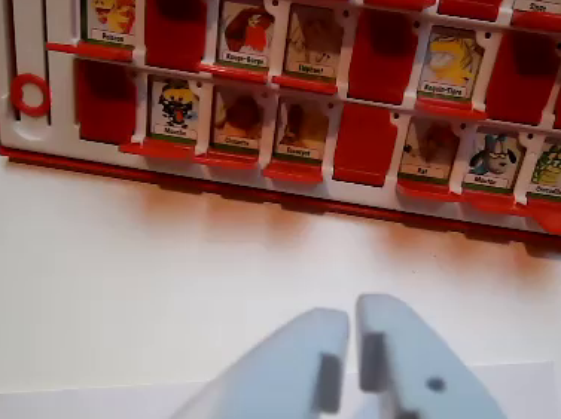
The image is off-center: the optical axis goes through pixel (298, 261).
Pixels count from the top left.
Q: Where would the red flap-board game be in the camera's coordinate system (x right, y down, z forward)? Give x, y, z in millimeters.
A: (-131, -60, 262)
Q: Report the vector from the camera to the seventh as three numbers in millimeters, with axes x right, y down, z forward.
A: (93, -48, 245)
